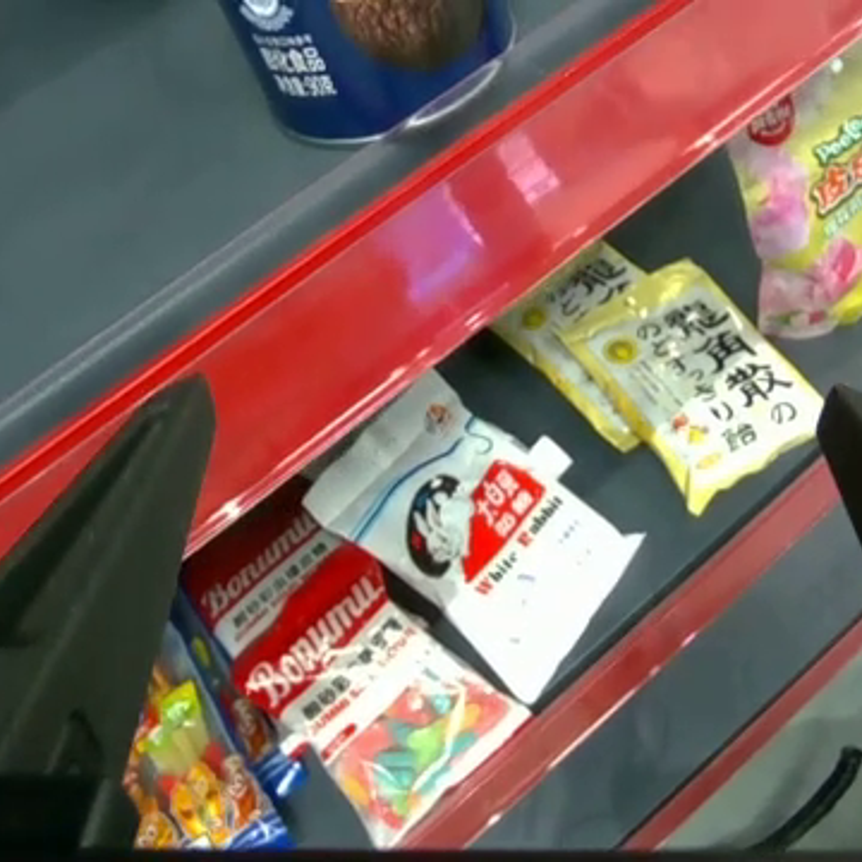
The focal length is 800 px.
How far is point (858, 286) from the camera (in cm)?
58.7
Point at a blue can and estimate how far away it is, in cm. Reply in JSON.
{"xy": [365, 63], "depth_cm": 17.1}
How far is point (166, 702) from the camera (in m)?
0.550
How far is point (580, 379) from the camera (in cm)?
62.1
